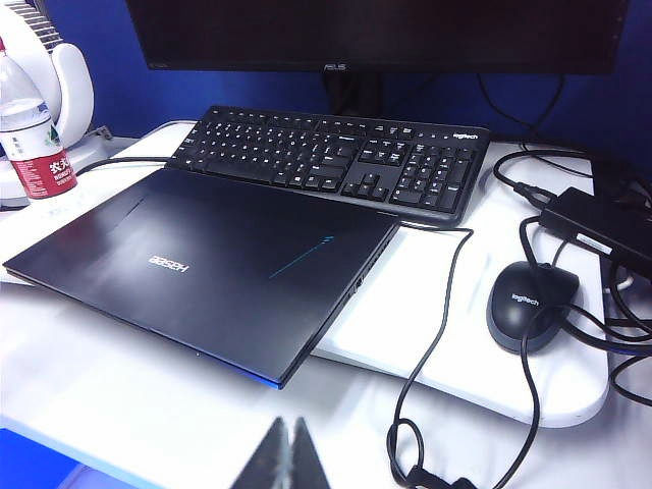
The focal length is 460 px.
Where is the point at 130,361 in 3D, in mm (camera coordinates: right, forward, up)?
(-195, 452, -115)

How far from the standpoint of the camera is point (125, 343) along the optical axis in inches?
18.54

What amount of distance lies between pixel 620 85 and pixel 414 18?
311mm

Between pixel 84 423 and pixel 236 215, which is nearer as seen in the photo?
pixel 84 423

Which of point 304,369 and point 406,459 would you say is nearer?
point 406,459

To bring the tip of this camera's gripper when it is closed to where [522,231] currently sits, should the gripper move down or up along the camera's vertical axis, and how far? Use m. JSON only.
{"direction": "up", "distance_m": 0.048}

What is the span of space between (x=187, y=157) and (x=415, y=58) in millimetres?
354

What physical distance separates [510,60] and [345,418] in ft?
1.34

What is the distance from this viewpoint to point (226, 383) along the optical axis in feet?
1.38

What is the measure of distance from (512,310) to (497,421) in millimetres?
88

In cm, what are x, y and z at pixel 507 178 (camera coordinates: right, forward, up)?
(20.6, 54.5, 7.5)

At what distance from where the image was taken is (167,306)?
0.41 m

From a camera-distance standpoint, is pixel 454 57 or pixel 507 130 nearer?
pixel 454 57

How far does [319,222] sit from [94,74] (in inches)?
27.44

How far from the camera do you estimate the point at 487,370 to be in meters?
0.35

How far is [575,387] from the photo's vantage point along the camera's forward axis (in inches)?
13.22

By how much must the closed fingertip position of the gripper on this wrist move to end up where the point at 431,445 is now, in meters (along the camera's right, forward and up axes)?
(0.085, 0.258, -0.117)

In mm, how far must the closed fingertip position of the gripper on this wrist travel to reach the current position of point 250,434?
309

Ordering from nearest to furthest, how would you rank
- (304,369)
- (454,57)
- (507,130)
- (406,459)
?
(406,459) → (304,369) → (454,57) → (507,130)

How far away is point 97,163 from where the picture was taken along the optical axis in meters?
0.74

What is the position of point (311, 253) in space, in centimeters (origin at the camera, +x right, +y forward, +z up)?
(-2.0, 45.6, -1.0)

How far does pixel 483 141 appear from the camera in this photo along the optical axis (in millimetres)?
565

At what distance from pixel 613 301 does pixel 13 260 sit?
0.61m

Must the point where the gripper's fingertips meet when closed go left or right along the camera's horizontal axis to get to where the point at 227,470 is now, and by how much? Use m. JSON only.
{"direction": "left", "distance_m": 0.070}

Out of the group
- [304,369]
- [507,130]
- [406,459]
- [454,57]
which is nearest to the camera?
[406,459]

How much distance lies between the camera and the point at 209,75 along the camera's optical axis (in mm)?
825

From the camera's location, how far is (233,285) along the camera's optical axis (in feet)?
1.40
